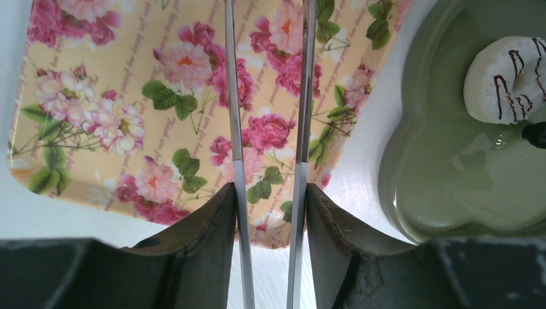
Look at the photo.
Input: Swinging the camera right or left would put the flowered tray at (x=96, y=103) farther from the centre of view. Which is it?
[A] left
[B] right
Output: [B]
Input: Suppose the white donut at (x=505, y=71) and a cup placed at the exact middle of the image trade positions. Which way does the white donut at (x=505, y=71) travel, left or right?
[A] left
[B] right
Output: [A]
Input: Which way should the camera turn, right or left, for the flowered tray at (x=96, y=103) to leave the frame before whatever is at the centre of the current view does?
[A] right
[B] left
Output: [A]
